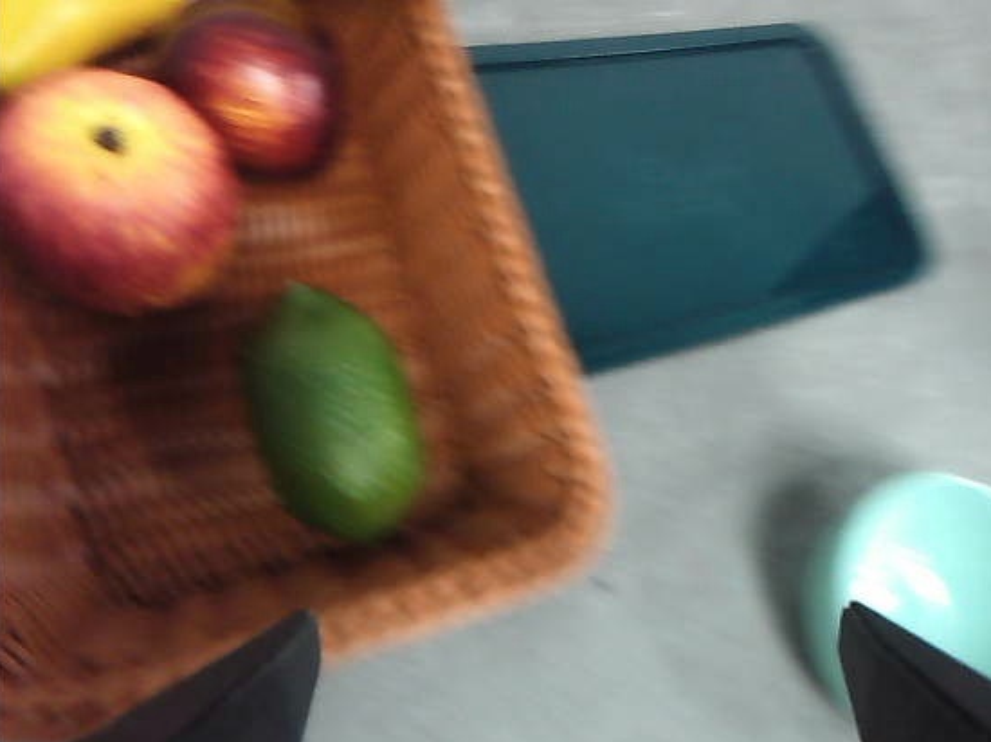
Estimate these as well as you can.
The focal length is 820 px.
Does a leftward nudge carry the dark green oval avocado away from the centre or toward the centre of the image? away from the centre
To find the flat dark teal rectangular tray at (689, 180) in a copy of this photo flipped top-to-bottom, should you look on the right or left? right
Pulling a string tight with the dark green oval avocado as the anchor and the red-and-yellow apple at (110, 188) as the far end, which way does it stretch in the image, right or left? left
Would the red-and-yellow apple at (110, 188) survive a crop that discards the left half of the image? no
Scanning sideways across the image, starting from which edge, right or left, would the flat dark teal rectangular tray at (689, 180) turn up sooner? right
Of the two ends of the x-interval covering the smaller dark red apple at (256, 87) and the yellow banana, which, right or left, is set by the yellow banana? left
